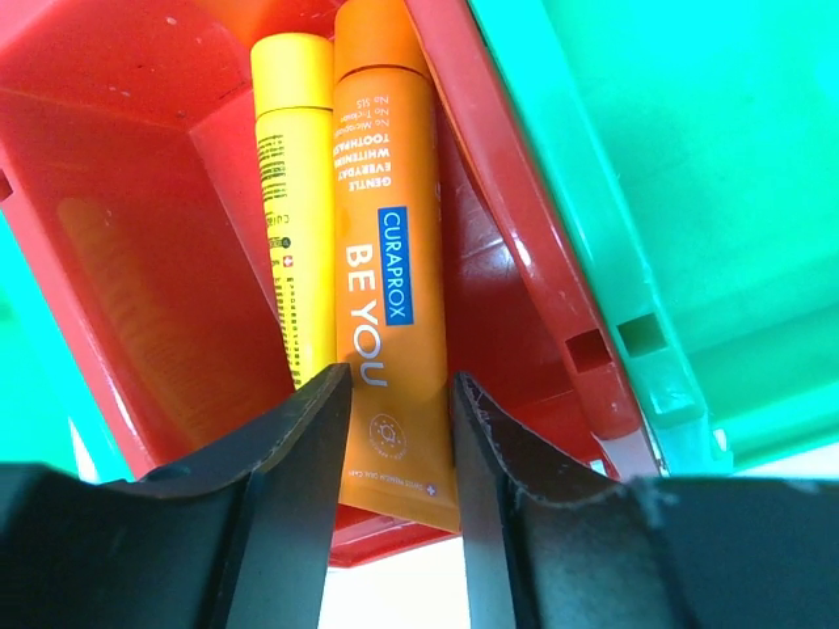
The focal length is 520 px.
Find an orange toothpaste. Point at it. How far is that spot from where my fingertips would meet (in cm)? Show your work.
Where the fingertips would meet: pixel (399, 379), depth ≈ 14.9 cm
Orange toothpaste: pixel (388, 274), depth ≈ 13.1 cm
Ahead = object depth - fingertip depth = 13.1 - 14.9 = -1.8 cm
Right of the fingertips ≈ -0.2 cm
Down from the fingertips ≈ -2.9 cm
Distance = √(ahead² + right² + down²) = √((-1.8)² + (-0.2)² + (-2.9)²) = 3.4 cm
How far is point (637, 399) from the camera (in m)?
0.093
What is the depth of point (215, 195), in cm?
19.1
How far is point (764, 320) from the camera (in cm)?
15.0
